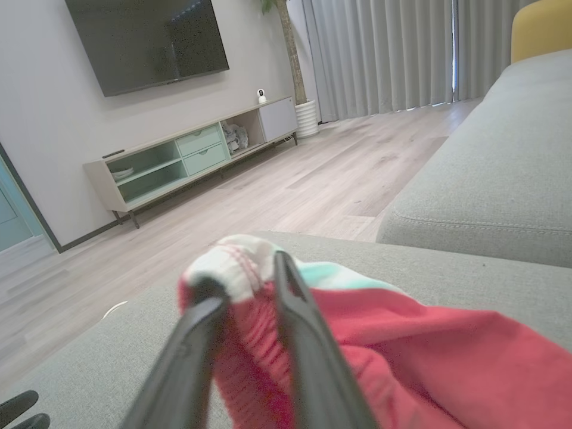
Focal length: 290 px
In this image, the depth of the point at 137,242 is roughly 172 centimeters.
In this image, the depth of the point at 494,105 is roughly 102 centimeters.
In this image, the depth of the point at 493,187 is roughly 50 centimeters.
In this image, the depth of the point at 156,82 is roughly 223 centimeters.
